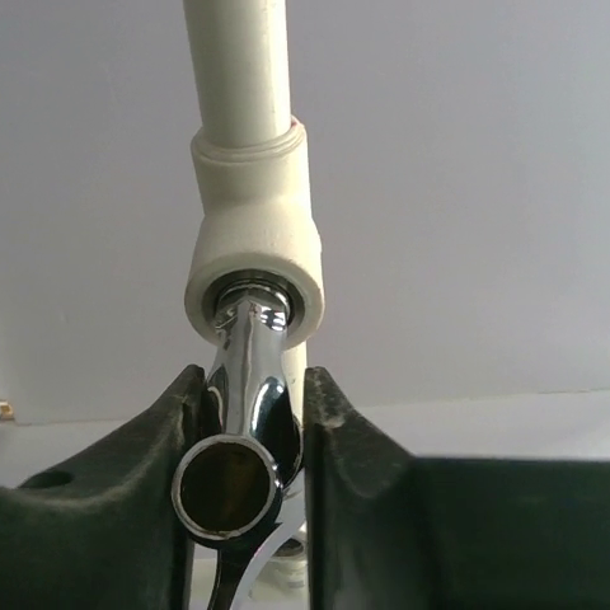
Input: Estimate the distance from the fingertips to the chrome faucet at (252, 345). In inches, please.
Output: It's 0.9 inches.
